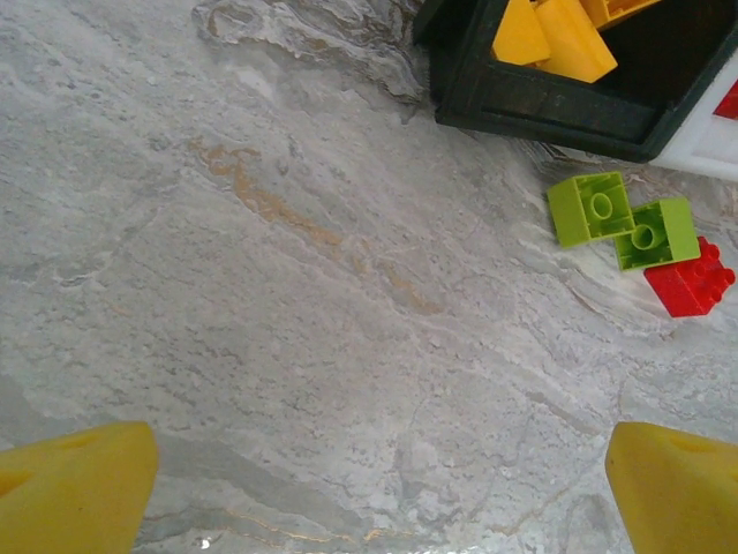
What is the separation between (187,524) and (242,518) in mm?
19

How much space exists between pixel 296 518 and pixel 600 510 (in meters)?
0.147

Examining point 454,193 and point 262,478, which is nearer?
point 262,478

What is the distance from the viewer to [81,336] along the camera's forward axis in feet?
0.508

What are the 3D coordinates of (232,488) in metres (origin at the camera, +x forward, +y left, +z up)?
(0.164, 0.052, -0.077)

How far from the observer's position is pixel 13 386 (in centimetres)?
14.6

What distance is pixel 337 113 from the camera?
20.1 centimetres

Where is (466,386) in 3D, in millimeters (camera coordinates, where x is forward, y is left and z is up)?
(202, -41, -48)

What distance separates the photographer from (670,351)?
24.8cm

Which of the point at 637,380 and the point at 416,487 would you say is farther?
the point at 637,380

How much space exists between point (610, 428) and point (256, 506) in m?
0.173

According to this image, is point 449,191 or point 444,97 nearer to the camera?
point 444,97

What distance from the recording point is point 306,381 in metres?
0.179

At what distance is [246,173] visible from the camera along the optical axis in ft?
0.600

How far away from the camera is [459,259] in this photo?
0.692ft

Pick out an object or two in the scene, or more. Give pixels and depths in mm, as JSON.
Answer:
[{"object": "loose red brick", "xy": [690, 277], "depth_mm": 232}, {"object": "black bin", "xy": [542, 110], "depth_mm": 196}]

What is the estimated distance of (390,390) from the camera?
190 millimetres

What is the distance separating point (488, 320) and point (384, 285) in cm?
5.4
